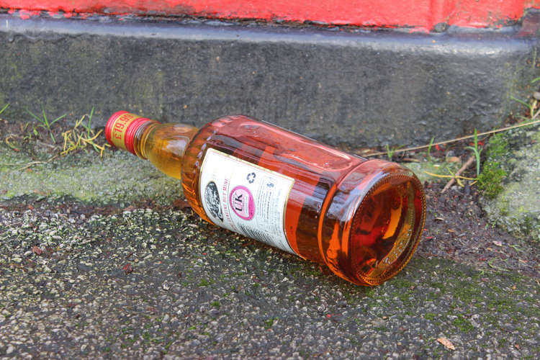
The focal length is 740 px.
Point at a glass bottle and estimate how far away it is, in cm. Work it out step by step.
Pixel: (289, 191)
Endpoints: (107, 124), (418, 239)
Size in the image = sqrt((418 - 107)^2 + (239 - 124)^2) = 332 px
Actual size: about 24.2 cm
Distance from the camera = focal length * actual size / size in the image = 740 * 24.2 / 332 = 53.9 cm
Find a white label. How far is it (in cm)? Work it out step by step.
Pixel: (245, 197)
Endpoints: (202, 162), (294, 253)
Size in the image = sqrt((294 - 202)^2 + (253 - 162)^2) = 129 px
Actual size: about 9.4 cm
Distance from the camera = focal length * actual size / size in the image = 740 * 9.4 / 129 = 53.9 cm
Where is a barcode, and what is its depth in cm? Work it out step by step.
Pixel: (257, 235)
Endpoints: (237, 224), (275, 244)
Size in the image = sqrt((275 - 237)^2 + (244 - 224)^2) = 43 px
Actual size: about 3.2 cm
Distance from the camera = focal length * actual size / size in the image = 740 * 3.2 / 43 = 55.1 cm
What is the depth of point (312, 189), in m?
0.521
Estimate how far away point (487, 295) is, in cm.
53.3
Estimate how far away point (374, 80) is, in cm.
67.0
